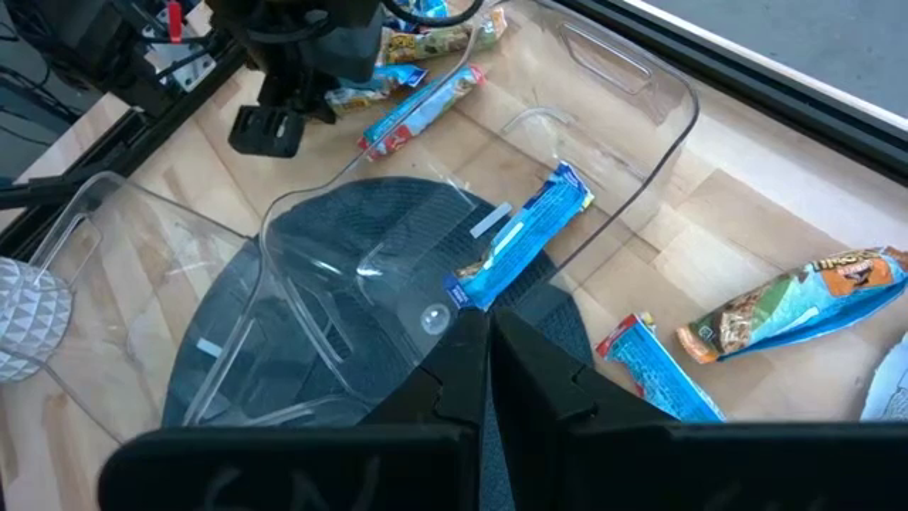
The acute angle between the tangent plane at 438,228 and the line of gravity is 90°.
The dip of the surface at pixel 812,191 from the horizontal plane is 0°.
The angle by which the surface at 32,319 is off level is 90°.
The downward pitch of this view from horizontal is 61°.
